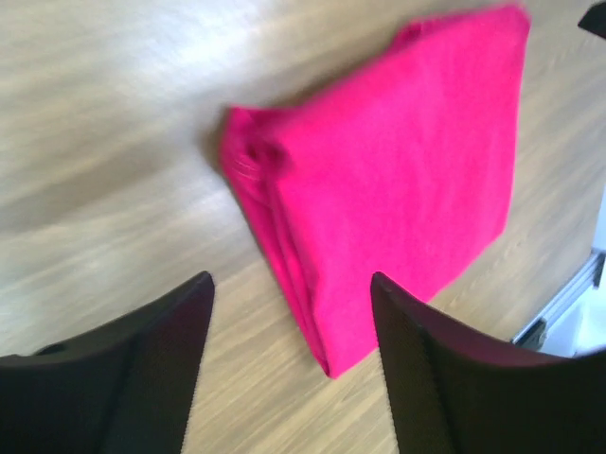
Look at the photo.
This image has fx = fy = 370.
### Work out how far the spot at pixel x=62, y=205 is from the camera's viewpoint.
6.7 inches.

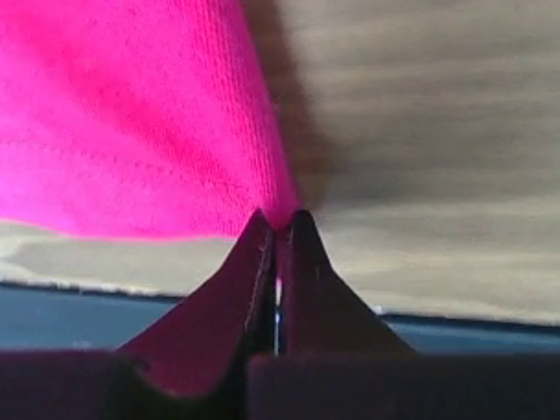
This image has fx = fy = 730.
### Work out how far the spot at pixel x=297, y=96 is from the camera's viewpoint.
4.8 inches.

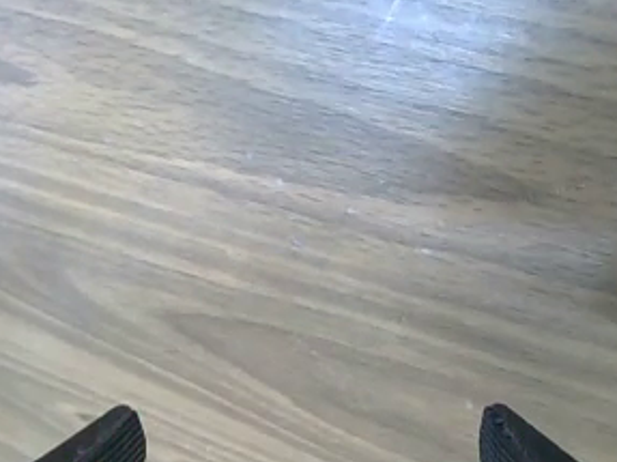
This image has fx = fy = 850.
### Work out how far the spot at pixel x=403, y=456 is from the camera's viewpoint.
8.3 inches.

